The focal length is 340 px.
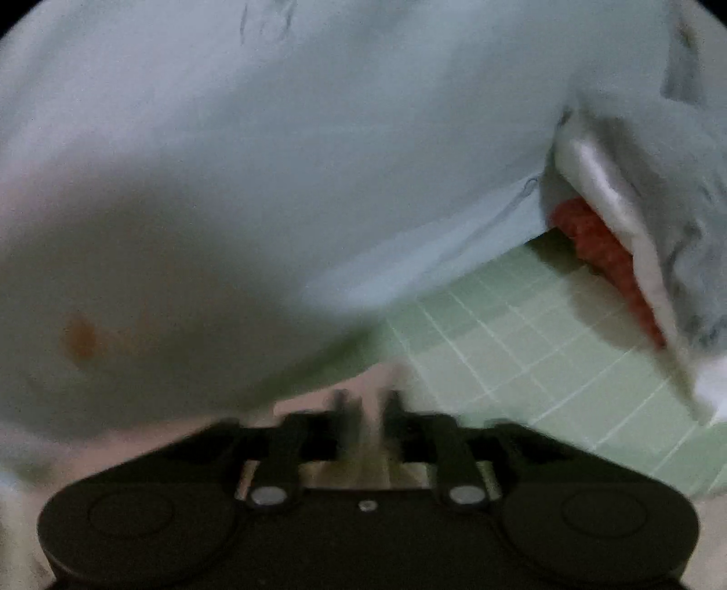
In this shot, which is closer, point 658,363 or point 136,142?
point 136,142

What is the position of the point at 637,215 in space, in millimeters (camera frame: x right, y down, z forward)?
(236, -89, 220)

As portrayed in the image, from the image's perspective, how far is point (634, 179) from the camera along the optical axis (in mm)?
211

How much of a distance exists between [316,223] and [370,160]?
6.1cm

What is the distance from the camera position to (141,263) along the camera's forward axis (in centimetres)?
20.3

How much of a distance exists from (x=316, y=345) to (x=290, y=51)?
257 millimetres

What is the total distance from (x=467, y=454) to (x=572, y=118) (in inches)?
12.94

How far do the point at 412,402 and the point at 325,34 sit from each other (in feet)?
0.90

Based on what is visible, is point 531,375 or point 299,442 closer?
point 299,442

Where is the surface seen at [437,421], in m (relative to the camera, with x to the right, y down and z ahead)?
(0.019, 0.029, 0.090)

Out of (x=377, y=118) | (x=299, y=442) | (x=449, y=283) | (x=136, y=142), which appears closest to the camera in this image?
(x=299, y=442)

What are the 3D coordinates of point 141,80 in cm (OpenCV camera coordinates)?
(-13.3, -13.8, 12.7)

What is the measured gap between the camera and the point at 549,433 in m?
0.21

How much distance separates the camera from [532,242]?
38.5cm

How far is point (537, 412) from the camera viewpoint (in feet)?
0.74

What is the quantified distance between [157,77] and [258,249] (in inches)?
5.71

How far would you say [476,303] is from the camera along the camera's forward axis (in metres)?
0.34

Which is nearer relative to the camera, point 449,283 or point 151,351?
point 151,351

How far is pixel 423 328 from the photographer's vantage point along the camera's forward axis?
1.099ft

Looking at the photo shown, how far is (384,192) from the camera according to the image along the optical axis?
0.25m

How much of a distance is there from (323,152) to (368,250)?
10.0cm

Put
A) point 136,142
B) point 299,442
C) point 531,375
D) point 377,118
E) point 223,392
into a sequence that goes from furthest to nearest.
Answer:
point 223,392 > point 531,375 > point 377,118 > point 136,142 > point 299,442

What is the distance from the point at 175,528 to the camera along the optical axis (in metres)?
0.04
